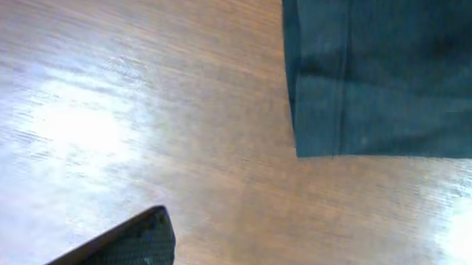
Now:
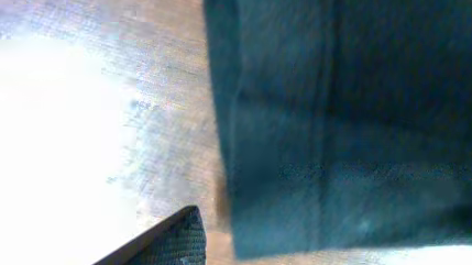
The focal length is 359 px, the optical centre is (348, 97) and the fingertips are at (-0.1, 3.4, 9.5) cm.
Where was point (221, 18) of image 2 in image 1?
[292, 31]
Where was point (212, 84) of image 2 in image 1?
[286, 66]
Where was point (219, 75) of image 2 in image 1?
[289, 62]
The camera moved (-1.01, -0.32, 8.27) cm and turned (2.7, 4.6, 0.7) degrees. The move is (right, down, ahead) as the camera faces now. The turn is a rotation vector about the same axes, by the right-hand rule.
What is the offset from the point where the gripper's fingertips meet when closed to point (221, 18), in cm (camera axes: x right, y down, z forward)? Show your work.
Same point in image 1: (292, 31)
Lens distortion: small
With the camera's turn undone = (292, 31) rotated by (-2.7, -4.6, -0.7) degrees = (262, 48)
Shift in x = 262 - 221 = 41 px
Pixels from centre = 262 - 348 = -86 px
Depth = (focal length * move right - pixels from centre * move ahead) / shift = (359 * (-1.01) - (-86) * 8.27) / 41 = (-362.59 - (-711.22)) / 41 = 348.63 / 41 = 8.5 cm
Right of the camera = (x - centre x) * depth / focal length = (221 - 348) * 8.5 / 359 = -3.0 cm
Down from the camera = (y - centre y) * depth / focal length = (18 - 97) * 8.5 / 359 = -1.9 cm
Offset = (right, down, depth) - fingertips = (-3.0, -1.9, 8.5) - (-0.1, 3.4, 9.5) = (-2.9, -5.3, -1.0) cm
Between the fingers? no
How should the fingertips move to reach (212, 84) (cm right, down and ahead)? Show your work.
Same point in image 1: (286, 66)
Lens distortion: small
With the camera's turn undone = (286, 66) rotated by (-2.7, -4.6, -0.7) degrees = (256, 84)
Shift in x = 256 - 212 = 44 px
Pixels from centre = 256 - 348 = -92 px
Depth = (focal length * move right - pixels from centre * move ahead) / shift = (359 * (-1.01) - (-92) * 8.27) / 44 = (-362.59 - (-760.84)) / 44 = 398.25 / 44 = 9.1 cm
Right of the camera = (x - centre x) * depth / focal length = (212 - 348) * 9.1 / 359 = -3.4 cm
Down from the camera = (y - centre y) * depth / focal length = (84 - 97) * 9.1 / 359 = -0.3 cm
Offset = (right, down, depth) - fingertips = (-3.4, -0.3, 9.1) - (-0.1, 3.4, 9.5) = (-3.3, -3.7, -0.4) cm
Between the fingers? no
